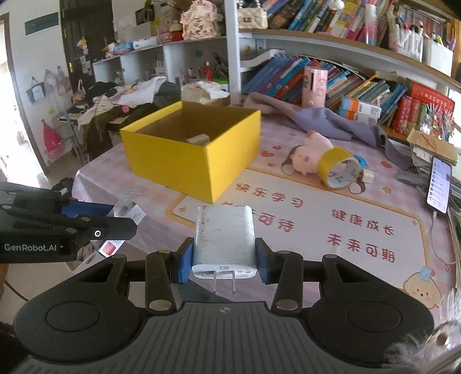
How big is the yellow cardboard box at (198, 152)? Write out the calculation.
Real span ≈ 30.2 cm
Opposite edges: (123, 144), (254, 158)
Apparent span = √((254 - 123)² + (158 - 144)²) = 132 px
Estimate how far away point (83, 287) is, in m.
0.056
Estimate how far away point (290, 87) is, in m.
0.727
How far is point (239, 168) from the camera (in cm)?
45.8
